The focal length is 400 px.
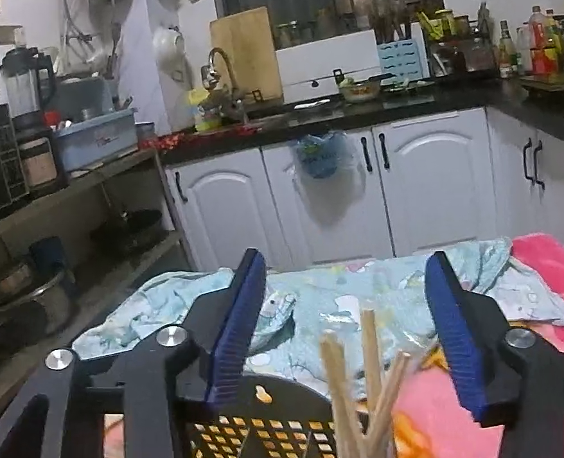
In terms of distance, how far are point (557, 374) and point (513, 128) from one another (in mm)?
1105

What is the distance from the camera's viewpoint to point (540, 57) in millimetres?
1140

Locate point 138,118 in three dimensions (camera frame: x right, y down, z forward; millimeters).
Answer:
(-711, -505, 1776)

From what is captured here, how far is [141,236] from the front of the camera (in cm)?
145.0

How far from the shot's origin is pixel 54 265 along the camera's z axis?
1.08 meters

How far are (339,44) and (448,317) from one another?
1.86 m

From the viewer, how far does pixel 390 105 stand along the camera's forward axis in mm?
1302

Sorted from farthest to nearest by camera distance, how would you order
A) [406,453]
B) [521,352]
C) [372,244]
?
[372,244], [406,453], [521,352]

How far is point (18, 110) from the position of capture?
95.7 cm

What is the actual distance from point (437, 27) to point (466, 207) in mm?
838

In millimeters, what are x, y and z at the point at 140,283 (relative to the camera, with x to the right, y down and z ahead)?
(-508, 206, 1345)

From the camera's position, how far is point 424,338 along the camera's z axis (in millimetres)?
440

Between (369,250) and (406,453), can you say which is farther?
(369,250)

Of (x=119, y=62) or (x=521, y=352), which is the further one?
(x=119, y=62)

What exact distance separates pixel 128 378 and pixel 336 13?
2003 millimetres

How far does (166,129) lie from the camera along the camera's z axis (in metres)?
1.78

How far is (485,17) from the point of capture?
4.678 ft
